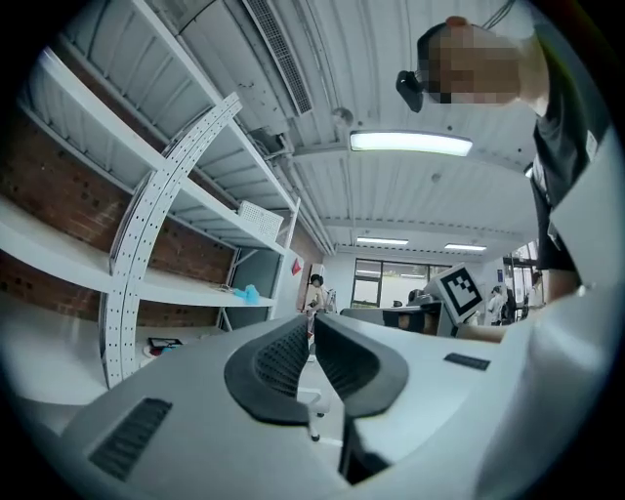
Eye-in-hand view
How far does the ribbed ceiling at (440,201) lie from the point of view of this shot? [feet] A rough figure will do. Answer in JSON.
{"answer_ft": 7}

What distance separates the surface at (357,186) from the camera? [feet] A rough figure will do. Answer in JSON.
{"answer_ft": 8}

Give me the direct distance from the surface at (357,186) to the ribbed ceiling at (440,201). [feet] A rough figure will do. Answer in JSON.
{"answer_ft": 5}

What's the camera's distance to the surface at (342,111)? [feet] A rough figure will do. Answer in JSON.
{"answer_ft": 3}

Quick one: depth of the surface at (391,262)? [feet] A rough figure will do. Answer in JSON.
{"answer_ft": 16}

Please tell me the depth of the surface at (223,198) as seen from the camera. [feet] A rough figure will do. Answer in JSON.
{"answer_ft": 4}

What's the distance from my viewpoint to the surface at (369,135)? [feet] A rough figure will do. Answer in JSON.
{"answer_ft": 4}

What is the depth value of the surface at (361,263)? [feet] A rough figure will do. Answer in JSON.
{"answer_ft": 17}

